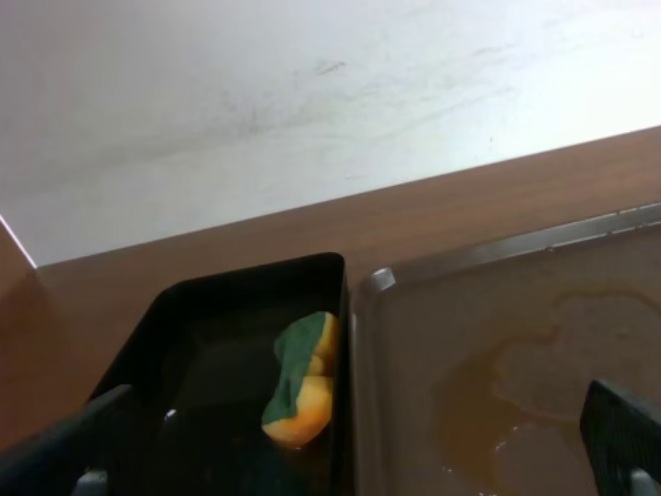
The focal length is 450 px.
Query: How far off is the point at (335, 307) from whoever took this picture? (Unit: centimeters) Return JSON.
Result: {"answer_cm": 40.8}
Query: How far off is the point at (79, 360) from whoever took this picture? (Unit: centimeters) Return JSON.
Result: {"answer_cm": 45.7}
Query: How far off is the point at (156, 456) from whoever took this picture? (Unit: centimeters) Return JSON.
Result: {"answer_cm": 32.2}
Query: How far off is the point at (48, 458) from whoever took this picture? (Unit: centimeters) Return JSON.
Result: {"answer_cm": 7.1}
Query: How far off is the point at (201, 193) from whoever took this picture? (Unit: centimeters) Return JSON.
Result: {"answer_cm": 63.2}
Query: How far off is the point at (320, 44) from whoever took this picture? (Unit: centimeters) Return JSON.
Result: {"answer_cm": 52.7}
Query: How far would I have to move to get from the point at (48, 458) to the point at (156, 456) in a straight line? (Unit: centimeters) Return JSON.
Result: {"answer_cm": 28.7}
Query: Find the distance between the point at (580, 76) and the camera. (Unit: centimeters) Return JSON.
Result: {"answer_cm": 52.9}
